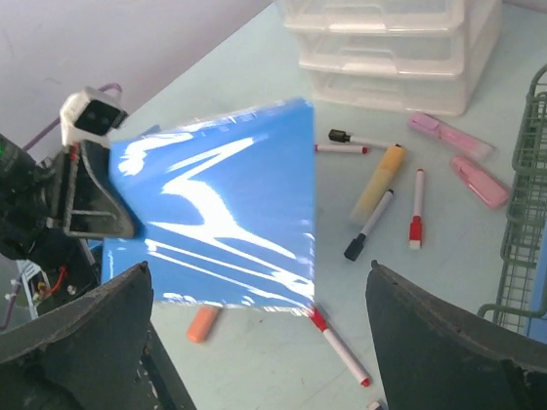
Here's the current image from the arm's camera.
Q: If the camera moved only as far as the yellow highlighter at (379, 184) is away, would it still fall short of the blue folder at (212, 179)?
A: No
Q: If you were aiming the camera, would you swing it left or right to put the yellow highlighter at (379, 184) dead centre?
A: Right
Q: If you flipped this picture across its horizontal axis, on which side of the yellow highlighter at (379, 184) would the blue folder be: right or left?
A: Left
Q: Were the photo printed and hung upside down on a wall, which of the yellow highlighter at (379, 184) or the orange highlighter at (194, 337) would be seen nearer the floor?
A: The yellow highlighter
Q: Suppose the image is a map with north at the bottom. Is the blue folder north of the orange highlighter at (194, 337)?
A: No
